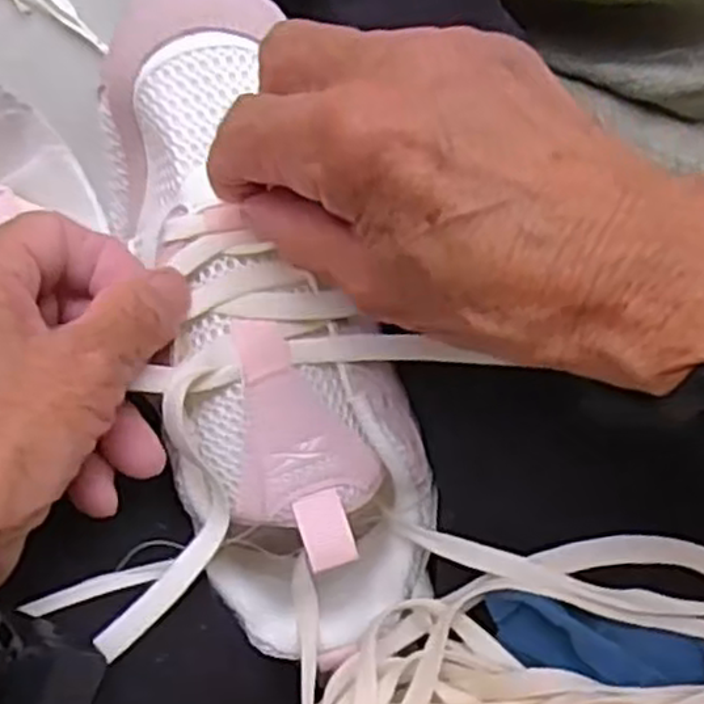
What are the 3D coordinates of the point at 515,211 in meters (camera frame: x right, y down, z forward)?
(0.036, -0.031, 0.200)

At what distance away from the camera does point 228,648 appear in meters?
0.287

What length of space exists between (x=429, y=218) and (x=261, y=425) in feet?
0.323

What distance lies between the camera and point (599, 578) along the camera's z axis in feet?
0.913

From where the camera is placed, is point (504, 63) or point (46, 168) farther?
point (46, 168)

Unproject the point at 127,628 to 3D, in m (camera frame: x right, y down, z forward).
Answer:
(-0.067, 0.083, 0.261)

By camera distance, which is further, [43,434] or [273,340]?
[273,340]

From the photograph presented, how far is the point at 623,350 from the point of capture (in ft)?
0.660

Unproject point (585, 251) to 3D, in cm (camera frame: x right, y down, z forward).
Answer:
(5.1, -2.2, 20.0)

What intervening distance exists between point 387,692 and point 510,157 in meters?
0.177

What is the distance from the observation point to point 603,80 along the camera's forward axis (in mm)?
518

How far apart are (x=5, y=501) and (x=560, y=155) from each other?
0.148 m

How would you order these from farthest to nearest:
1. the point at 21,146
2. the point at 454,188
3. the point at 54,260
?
the point at 21,146 → the point at 54,260 → the point at 454,188

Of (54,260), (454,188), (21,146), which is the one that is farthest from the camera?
(21,146)

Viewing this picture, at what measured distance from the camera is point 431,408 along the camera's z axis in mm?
299

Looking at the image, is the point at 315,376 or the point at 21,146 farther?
the point at 21,146

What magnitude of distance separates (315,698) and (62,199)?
28.7cm

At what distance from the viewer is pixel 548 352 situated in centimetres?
21.0

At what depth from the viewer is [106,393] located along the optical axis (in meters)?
0.223

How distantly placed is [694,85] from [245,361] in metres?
0.351

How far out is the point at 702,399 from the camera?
19.7 cm

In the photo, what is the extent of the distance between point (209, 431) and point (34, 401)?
76 millimetres

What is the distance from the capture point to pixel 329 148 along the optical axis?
201mm
